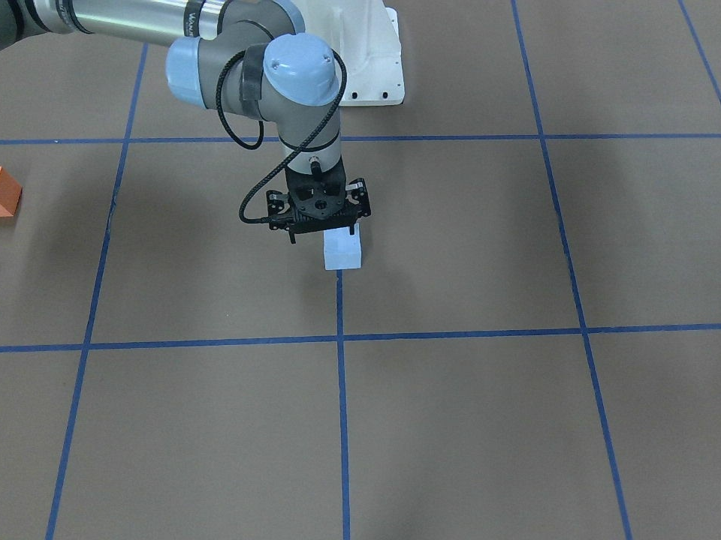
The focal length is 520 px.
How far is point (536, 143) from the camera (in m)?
1.015
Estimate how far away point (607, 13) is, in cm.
118.2
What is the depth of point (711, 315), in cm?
88.2
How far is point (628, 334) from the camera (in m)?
0.857
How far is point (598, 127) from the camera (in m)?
1.045
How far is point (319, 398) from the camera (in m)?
0.792
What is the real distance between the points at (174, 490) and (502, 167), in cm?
77.5
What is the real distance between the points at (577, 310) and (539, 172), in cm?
27.7
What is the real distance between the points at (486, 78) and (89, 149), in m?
0.788
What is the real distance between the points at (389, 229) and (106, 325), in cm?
48.8
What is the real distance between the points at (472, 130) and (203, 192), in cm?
52.5
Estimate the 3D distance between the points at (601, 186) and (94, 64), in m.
1.027
